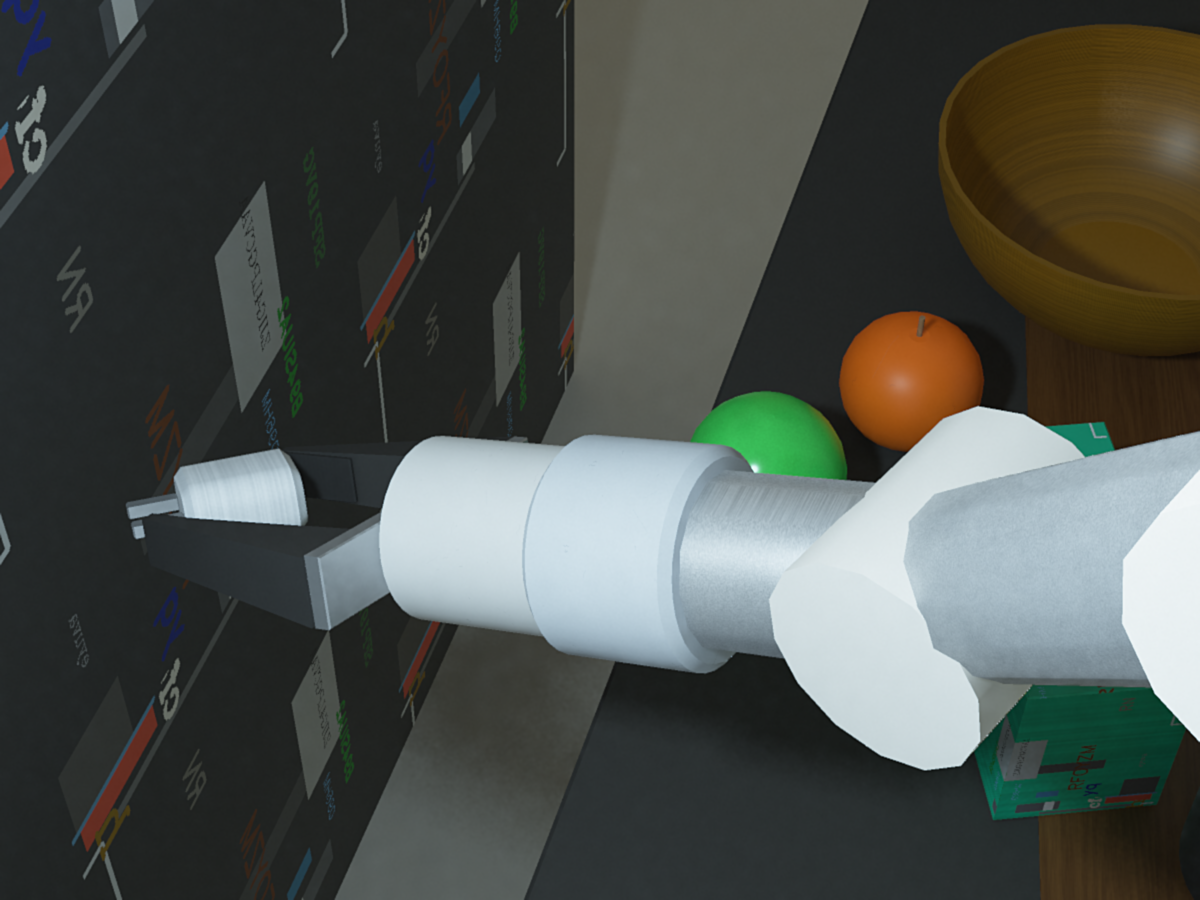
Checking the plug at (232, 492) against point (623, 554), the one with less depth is point (623, 554).
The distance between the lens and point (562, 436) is 1.752 meters.
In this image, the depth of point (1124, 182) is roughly 1.003 meters.
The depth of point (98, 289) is 0.875 meters.
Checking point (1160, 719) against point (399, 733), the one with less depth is point (1160, 719).
